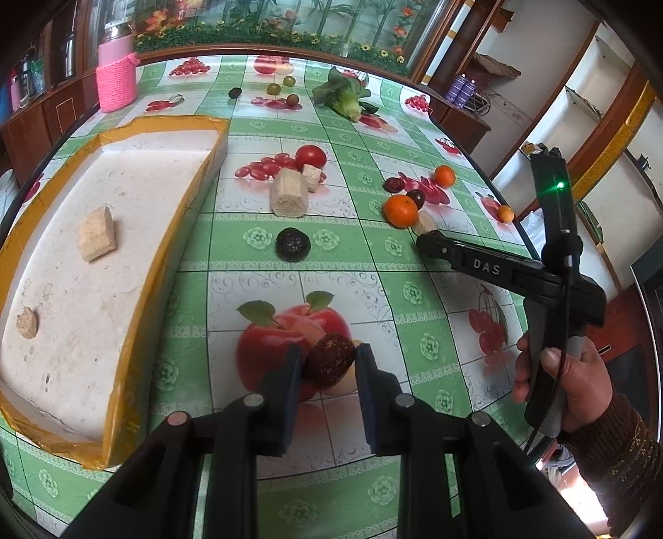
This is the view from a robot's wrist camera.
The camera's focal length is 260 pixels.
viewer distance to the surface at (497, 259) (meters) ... 0.135
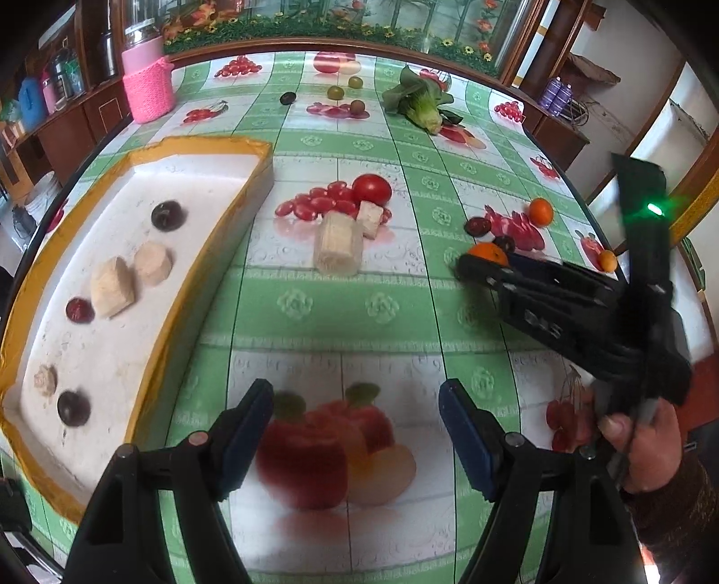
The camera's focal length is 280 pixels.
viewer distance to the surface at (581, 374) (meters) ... 0.187
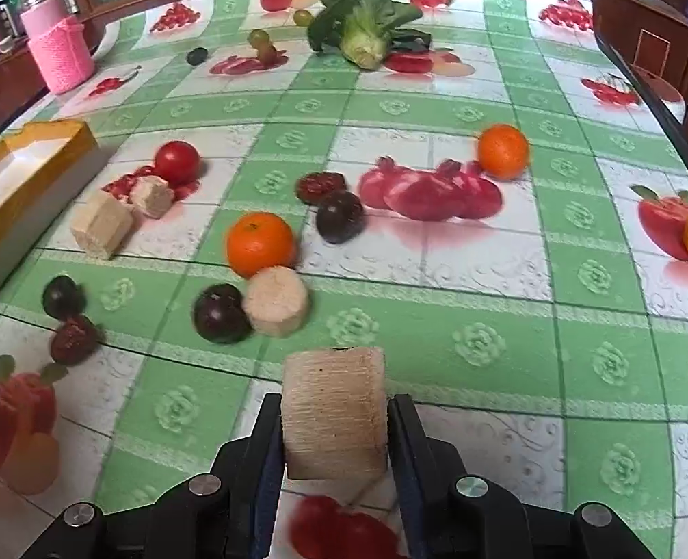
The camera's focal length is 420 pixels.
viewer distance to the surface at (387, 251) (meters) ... 0.217
